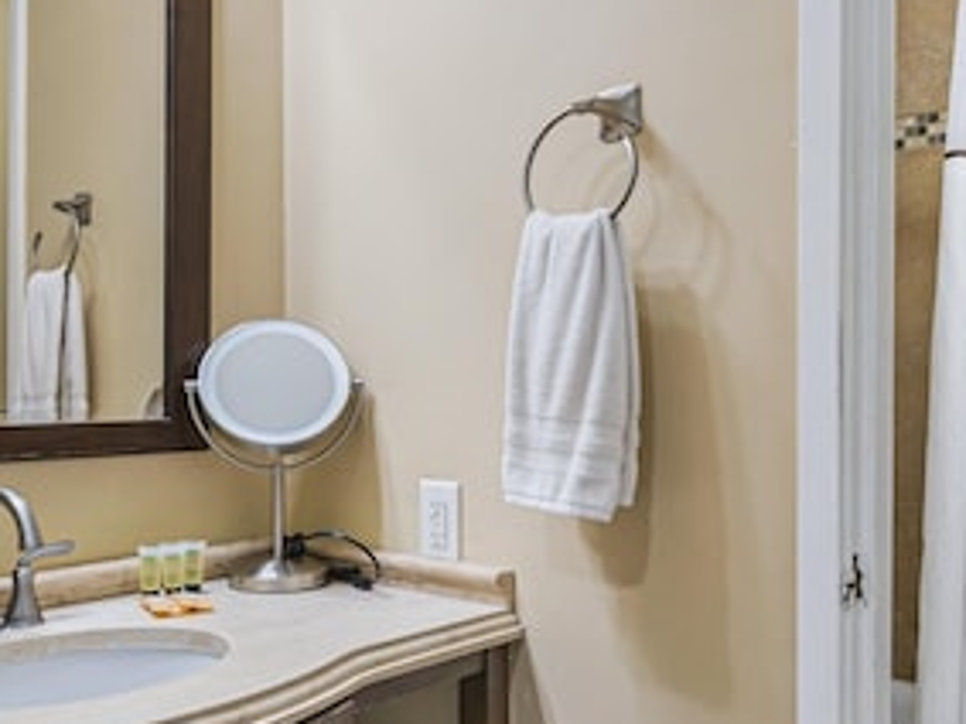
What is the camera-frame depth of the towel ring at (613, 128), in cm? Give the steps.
Edges: (616, 86), (615, 219)
Physical size across the line of sight ≈ 17.0 cm
Size in pixels = √((616 − 615)² + (219 − 86)²) = 133 px
Focal length ≈ 1020 px
Distance from the camera = focal length × physical size ÷ size in pixels = 1020 × 17.0 ÷ 133 = 130.4 cm
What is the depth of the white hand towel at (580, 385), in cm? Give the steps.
Edges: (580, 211), (569, 518)
Physical size across the line of sight ≈ 37.9 cm
Size in pixels = √((580 − 569)² + (518 − 211)²) = 307 px
Distance from the camera = focal length × physical size ÷ size in pixels = 1020 × 37.9 ÷ 307 = 125.9 cm
